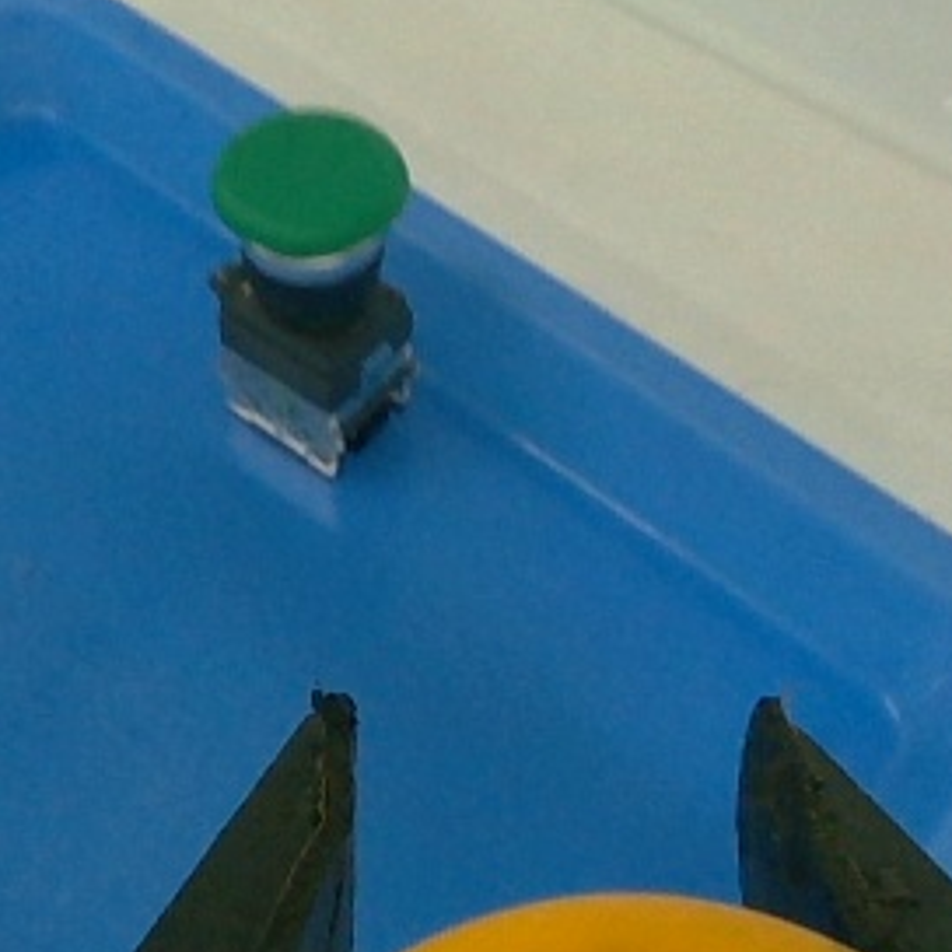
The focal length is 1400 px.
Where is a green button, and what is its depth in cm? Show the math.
Pixel: (313, 183)
Edges: (215, 185), (407, 185)
Apparent size = 407 - 215 = 192 px
Physical size ≈ 3.6 cm
Depth = focal length * physical size / apparent size = 1400 * 3.6 / 192 = 26.2 cm
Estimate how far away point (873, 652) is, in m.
0.281
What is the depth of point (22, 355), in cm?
33.2
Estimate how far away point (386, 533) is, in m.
0.305
